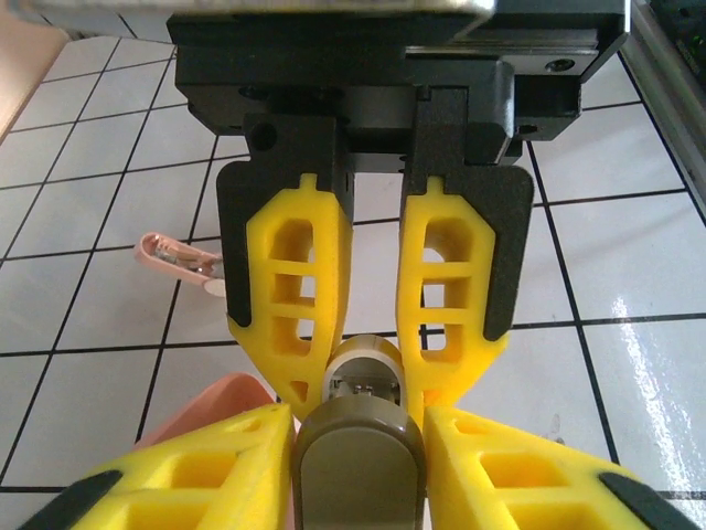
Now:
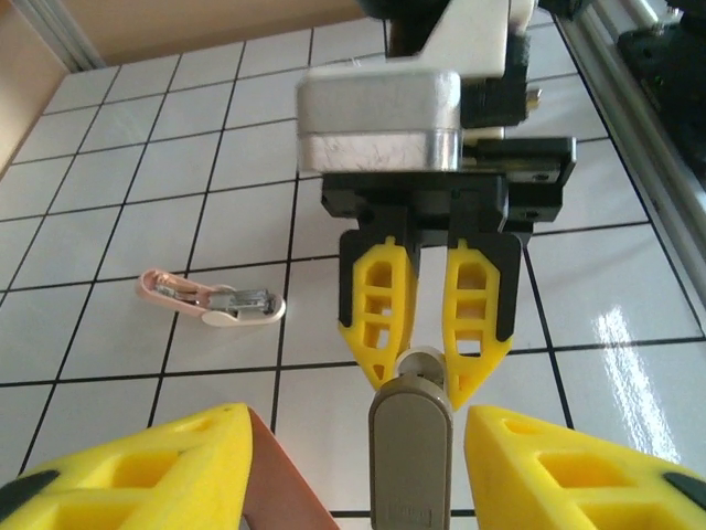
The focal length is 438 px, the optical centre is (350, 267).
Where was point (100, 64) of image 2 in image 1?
[102, 31]
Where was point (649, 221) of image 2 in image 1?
[685, 189]
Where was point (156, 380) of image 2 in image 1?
[156, 351]
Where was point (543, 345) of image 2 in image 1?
[569, 317]
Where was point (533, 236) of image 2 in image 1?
[558, 205]
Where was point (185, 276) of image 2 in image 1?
[188, 244]
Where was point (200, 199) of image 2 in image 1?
[204, 166]
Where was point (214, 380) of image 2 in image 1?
[217, 352]
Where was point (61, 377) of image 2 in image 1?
[57, 347]
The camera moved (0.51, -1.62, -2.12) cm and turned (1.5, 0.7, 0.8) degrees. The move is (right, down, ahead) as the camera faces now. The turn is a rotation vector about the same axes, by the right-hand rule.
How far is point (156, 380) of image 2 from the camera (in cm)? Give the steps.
Same point in image 1: (156, 351)
Lens distortion: small
Without the rotation = (156, 351) rotated by (-1.5, -0.7, -0.8) degrees = (150, 366)
Shift in y = 366 - 380 = -14 px
Pixels from centre = 366 - 267 = 99 px
Depth = (focal length * move down - pixels from centre * move ahead) / shift = (438 * (-1.62) - 99 * (-2.12)) / (-14) = (-709.56 - (-209.88)) / (-14) = -499.68 / (-14) = 35.7 cm
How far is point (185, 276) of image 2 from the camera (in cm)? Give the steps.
Same point in image 1: (188, 244)
Lens distortion: small
Without the rotation = (188, 244) rotated by (-1.5, -0.7, -0.8) degrees = (182, 258)
Shift in y = 258 - 276 = -18 px
Pixels from centre = 258 - 267 = -9 px
Depth = (focal length * move down - pixels from centre * move ahead) / shift = (438 * (-1.62) - (-9) * (-2.12)) / (-18) = (-709.56 - 19.08) / (-18) = -728.64 / (-18) = 40.5 cm
